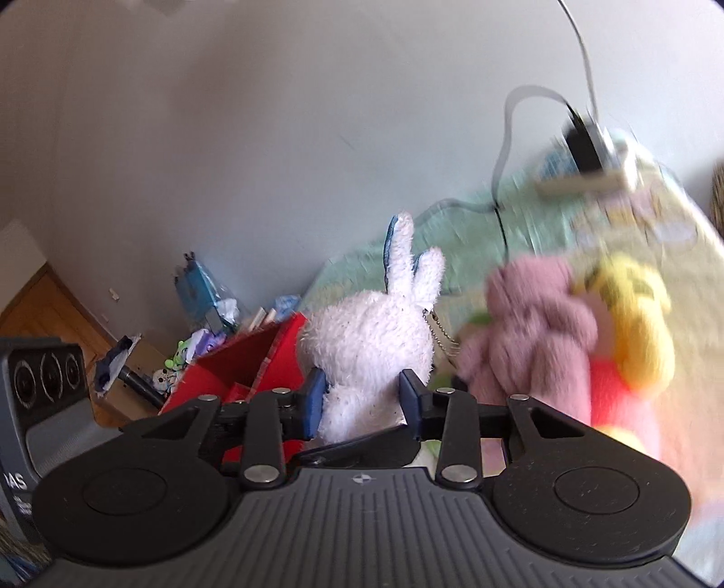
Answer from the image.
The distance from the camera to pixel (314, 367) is 13.8 centimetres.
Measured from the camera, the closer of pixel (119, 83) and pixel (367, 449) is pixel (367, 449).
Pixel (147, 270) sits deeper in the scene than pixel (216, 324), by 29.2 centimetres.
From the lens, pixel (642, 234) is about 27.8 centimetres away.
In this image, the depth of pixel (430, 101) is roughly 55.1 centimetres.
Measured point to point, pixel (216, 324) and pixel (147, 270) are 62.0 centimetres apart.
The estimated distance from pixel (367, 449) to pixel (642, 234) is 36.9 centimetres.
